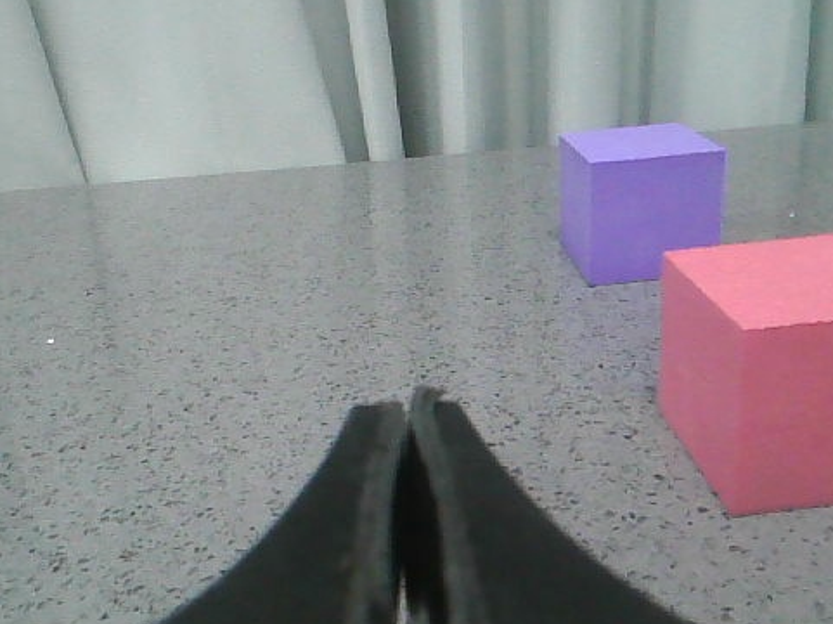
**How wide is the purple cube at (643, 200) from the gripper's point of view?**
79 millimetres.

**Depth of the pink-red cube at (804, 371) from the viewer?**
225 millimetres.

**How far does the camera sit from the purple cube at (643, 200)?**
382 millimetres.

